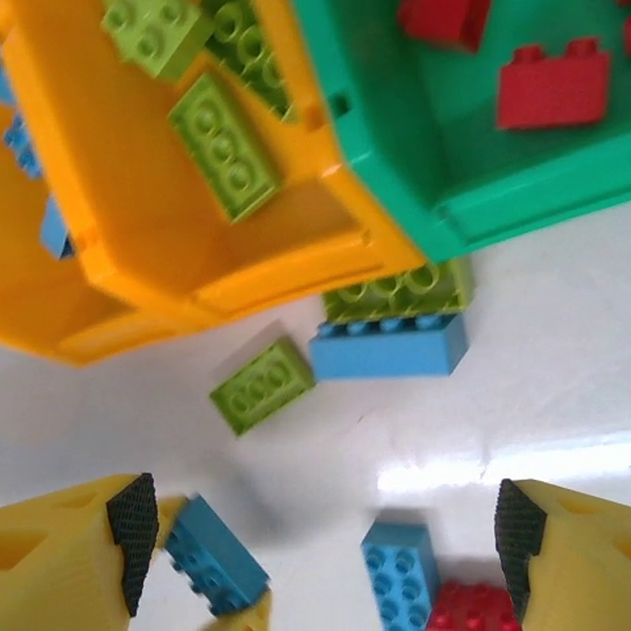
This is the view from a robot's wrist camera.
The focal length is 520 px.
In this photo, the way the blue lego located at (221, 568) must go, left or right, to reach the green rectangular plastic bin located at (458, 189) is right.
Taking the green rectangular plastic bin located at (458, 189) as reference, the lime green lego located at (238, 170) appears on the left side in the photo.
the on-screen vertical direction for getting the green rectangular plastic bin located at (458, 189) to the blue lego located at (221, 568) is down
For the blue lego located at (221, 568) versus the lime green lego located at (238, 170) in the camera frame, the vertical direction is down.
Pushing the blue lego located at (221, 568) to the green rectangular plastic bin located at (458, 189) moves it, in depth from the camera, closer
